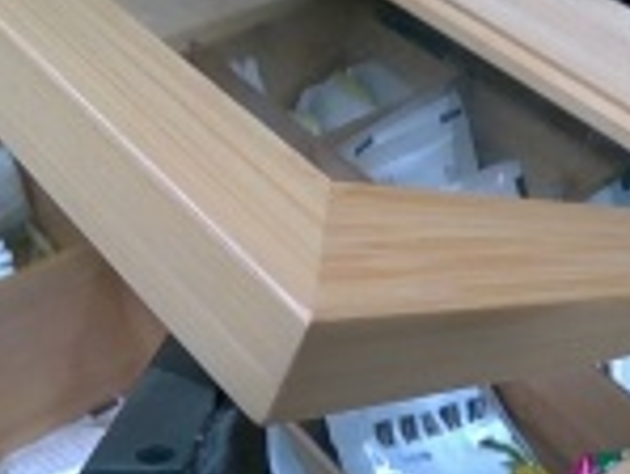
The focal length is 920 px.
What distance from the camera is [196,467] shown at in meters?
0.071

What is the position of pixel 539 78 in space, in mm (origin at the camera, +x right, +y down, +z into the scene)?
(76, -53, 310)

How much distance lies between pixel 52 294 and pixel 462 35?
17.0 cm

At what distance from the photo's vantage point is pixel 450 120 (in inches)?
12.39

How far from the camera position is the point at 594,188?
28.8 centimetres

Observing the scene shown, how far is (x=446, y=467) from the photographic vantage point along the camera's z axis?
215 millimetres

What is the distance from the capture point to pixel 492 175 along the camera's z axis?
0.317 m

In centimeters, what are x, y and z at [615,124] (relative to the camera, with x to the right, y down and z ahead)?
(9.7, -3.6, 29.1)

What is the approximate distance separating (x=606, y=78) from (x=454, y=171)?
0.182m

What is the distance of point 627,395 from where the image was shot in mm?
216

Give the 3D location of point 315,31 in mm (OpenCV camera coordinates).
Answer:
(1, -78, 358)

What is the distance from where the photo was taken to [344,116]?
34.8 centimetres

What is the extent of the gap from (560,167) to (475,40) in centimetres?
5.8

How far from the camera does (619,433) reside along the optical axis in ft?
0.727

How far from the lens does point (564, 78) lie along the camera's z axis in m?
0.308
